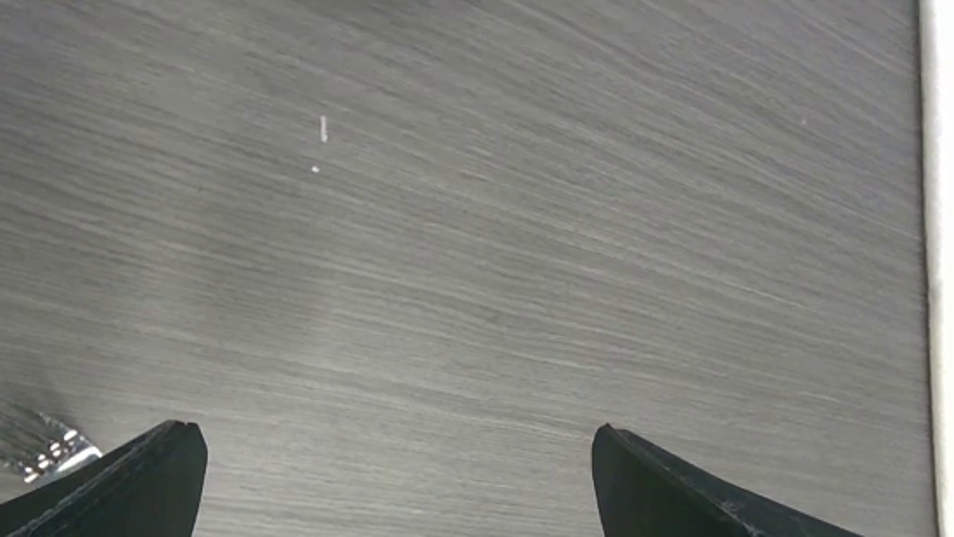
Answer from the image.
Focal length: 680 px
Distance of the silver fork from the gripper fingertips?
[A] 19.0 cm
[B] 82.0 cm
[C] 39.5 cm
[D] 170.3 cm
-> A
